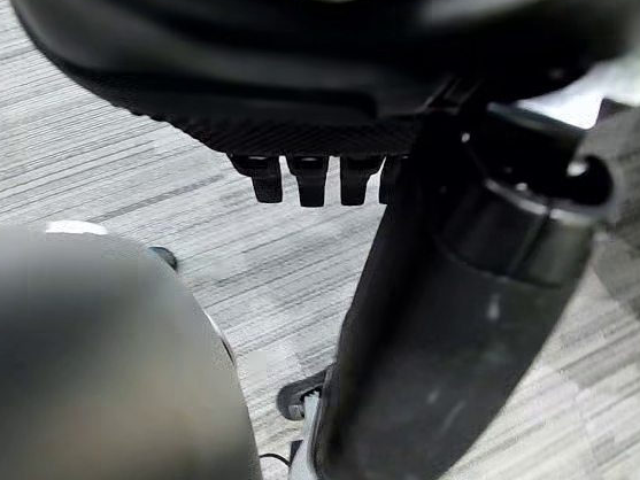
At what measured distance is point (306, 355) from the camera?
0.62 m

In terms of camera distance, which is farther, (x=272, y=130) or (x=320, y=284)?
(x=320, y=284)

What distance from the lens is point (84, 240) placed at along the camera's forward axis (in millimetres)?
151

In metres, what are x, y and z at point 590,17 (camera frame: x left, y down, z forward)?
(-0.032, -0.026, 0.041)

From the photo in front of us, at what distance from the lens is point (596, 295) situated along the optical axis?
739 millimetres

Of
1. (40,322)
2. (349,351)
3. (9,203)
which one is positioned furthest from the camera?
(9,203)

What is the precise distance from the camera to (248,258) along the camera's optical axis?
0.62 metres

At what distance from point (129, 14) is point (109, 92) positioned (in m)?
0.02

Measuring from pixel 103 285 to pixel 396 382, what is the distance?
107 mm

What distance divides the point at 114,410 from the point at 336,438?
56 mm

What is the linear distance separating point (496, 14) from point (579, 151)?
2.3cm

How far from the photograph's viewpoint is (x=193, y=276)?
1.968ft

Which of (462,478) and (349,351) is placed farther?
(462,478)

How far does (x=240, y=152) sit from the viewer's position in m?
0.10

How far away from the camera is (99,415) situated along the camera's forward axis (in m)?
0.09

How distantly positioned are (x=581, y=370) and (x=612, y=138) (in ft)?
1.72

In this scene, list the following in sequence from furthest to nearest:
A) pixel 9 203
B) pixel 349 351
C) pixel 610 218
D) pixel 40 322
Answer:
pixel 9 203 > pixel 40 322 > pixel 349 351 > pixel 610 218

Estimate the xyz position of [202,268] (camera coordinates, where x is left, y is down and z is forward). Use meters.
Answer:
(0.198, 0.048, 0.603)

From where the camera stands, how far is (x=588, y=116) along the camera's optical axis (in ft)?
0.15

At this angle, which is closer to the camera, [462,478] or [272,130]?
[272,130]

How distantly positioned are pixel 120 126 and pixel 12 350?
1.988ft

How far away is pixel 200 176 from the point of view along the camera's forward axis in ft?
2.01

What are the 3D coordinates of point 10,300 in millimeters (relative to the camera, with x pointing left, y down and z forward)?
(87, 17, 103)
